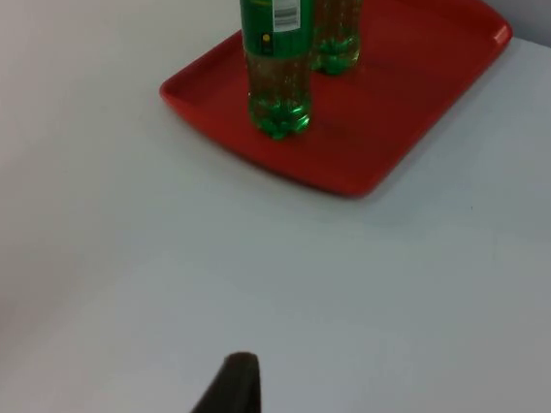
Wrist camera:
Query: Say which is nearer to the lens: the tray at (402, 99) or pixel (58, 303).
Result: Pixel (58, 303)
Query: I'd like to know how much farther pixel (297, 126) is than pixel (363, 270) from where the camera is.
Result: 106 millimetres
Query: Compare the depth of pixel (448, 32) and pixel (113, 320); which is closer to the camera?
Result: Pixel (113, 320)
